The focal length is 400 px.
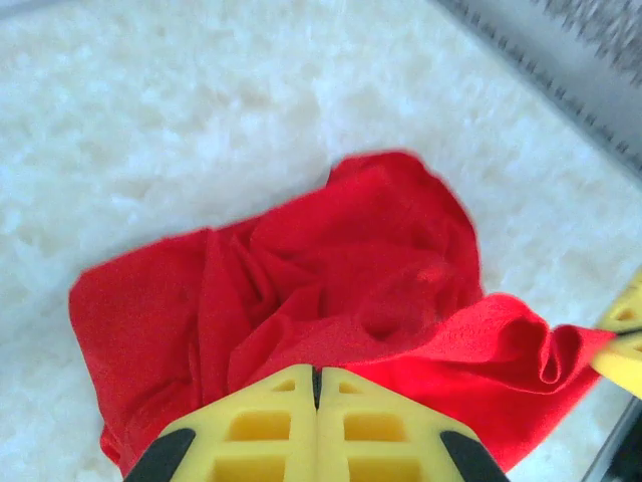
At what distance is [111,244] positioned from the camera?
343mm

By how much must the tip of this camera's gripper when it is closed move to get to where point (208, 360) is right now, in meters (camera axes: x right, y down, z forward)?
(-0.071, 0.042, 0.166)

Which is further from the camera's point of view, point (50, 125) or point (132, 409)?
point (50, 125)

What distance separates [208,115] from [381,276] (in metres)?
0.25

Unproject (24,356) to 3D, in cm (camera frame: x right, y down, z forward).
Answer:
(-22.0, 8.6, 29.7)

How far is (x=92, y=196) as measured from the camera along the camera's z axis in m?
0.36

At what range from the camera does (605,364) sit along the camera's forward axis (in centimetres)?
14.2

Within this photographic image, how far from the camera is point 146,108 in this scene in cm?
40.6

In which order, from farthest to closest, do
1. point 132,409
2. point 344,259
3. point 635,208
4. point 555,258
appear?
1. point 635,208
2. point 555,258
3. point 344,259
4. point 132,409

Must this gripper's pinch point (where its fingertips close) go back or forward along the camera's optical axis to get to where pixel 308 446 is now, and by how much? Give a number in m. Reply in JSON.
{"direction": "back", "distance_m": 0.034}

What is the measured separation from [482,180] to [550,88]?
0.881ft

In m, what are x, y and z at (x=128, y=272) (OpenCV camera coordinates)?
(-0.140, 0.021, 0.297)

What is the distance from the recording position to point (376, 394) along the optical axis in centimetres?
7.7

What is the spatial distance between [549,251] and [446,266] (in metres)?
0.16

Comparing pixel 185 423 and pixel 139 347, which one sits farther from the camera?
pixel 139 347

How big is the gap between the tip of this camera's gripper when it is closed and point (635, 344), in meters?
0.12

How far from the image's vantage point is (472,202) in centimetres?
43.7

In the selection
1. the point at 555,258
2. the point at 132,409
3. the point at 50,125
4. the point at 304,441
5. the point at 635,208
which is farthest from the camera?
the point at 635,208

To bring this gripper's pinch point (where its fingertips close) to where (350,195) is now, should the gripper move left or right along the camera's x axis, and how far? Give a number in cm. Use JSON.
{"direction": "right", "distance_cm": 3.2}

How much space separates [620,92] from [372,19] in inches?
14.02

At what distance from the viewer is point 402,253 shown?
0.34 metres

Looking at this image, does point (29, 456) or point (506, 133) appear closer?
point (29, 456)

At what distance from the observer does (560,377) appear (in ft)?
0.45

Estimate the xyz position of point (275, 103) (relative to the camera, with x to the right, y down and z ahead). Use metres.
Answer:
(-0.043, -0.156, 0.440)

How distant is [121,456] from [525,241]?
0.42 metres

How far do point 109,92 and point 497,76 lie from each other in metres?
0.48

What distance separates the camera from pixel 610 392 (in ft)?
1.23
